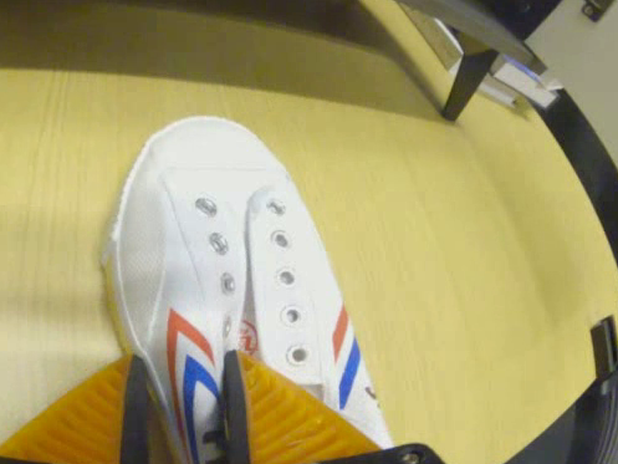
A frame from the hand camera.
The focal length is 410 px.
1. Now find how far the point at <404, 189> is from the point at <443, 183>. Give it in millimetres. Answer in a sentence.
As the crow flies, the point at <443, 183> to the point at <404, 189> is 53 millimetres.
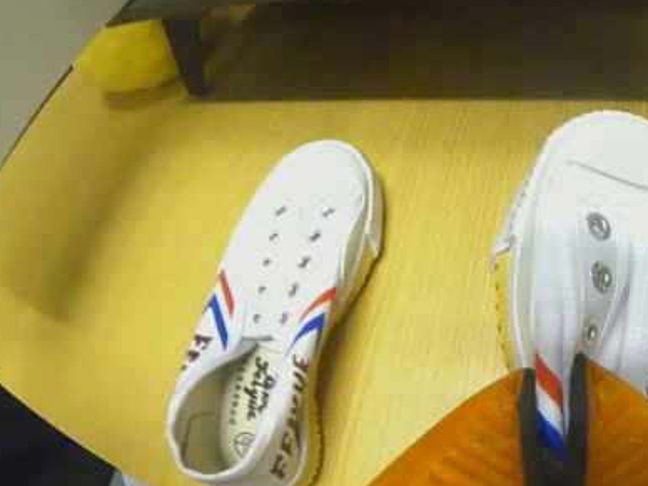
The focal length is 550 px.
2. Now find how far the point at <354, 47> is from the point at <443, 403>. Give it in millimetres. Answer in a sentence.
As the crow flies, the point at <443, 403> to the point at <354, 47> is 305 millimetres.
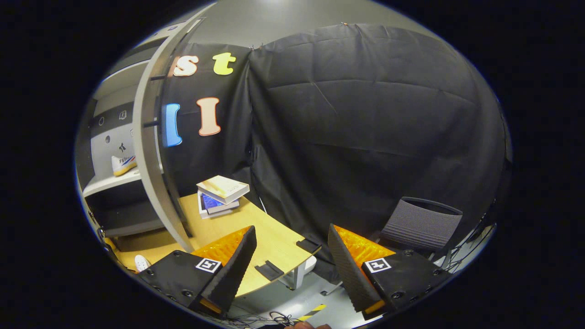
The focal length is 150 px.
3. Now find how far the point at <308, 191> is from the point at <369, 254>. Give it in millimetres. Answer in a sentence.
As the crow flies, the point at <369, 254> to the point at <308, 191> is 805 millimetres.
